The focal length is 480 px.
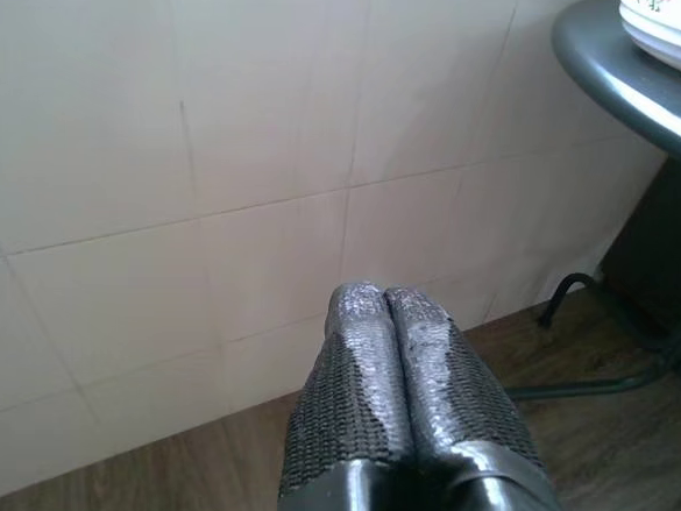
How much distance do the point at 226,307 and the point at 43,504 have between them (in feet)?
1.371

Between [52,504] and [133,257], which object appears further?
[52,504]

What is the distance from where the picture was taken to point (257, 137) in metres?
0.510

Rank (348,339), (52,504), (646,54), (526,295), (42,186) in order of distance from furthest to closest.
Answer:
(526,295) → (52,504) → (42,186) → (646,54) → (348,339)

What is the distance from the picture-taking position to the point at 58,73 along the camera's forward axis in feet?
1.297

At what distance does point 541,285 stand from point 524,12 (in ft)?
2.166

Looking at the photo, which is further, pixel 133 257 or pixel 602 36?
pixel 133 257

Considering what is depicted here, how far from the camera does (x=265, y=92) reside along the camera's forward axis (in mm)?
481

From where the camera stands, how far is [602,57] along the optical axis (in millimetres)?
359

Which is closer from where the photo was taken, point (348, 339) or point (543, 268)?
point (348, 339)

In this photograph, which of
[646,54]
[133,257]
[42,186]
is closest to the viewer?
[646,54]

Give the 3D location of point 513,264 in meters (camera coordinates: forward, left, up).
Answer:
(0.930, -0.346, -0.019)

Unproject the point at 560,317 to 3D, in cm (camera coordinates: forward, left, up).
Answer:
(107.3, -50.9, -14.3)

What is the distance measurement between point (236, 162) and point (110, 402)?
1.369 feet

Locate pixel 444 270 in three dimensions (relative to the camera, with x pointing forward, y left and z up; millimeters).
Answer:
(838, -185, -27)

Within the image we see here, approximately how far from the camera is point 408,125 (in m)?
0.588

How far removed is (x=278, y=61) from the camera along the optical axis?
467 millimetres

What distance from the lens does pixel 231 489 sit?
2.486ft

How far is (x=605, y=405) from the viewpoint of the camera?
90.7 centimetres

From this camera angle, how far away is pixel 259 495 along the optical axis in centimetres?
75.5

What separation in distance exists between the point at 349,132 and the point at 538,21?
272 mm

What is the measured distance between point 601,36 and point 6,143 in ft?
1.705

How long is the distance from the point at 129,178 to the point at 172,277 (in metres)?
0.149
